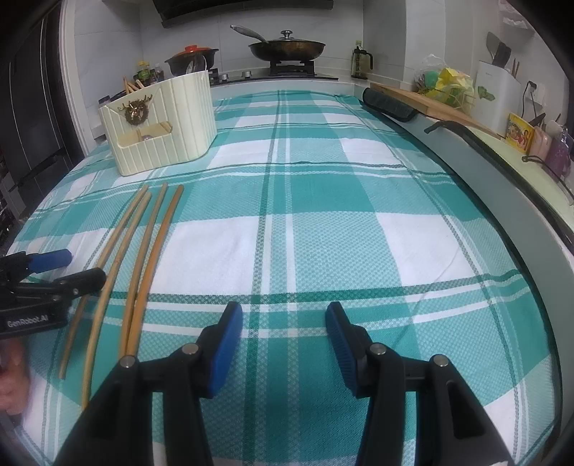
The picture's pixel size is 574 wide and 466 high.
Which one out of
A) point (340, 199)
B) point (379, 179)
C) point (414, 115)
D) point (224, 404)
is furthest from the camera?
point (414, 115)

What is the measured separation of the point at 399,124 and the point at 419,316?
38.5cm

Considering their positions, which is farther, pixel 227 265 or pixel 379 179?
pixel 379 179

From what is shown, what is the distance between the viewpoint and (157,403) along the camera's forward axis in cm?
8.3

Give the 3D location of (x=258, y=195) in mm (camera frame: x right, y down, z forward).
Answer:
(-23, -49, 200)

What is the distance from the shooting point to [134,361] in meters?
0.062

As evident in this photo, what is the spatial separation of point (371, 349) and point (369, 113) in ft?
1.792

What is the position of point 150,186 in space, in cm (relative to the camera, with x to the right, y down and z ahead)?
(-16.4, -7.6, 23.1)

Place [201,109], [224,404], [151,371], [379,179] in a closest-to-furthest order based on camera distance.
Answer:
[151,371] → [224,404] → [379,179] → [201,109]

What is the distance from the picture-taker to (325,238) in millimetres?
160

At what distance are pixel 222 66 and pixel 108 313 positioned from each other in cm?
127.7

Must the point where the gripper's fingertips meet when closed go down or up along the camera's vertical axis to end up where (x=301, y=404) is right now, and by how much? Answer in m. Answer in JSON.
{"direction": "down", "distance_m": 0.040}

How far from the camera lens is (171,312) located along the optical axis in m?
0.123

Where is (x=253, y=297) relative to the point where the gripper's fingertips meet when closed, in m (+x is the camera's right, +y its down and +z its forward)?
(-0.019, -0.007, 0.001)

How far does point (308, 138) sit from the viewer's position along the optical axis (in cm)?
29.4

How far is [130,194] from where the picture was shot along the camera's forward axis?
223 millimetres

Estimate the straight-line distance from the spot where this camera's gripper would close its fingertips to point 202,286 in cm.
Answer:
5.5

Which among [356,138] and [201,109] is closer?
[201,109]

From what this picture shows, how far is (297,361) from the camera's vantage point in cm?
10.3

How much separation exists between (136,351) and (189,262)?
74 mm

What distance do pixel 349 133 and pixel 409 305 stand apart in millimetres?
295

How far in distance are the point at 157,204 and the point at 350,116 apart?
40.8 centimetres

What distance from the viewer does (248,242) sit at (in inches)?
6.33

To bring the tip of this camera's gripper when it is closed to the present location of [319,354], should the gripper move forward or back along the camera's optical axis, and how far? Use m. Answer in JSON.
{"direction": "back", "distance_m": 0.024}

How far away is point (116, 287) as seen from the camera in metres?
0.133

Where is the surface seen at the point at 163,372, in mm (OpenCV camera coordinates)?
(-46, 48, 65)

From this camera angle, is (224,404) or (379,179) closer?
(224,404)
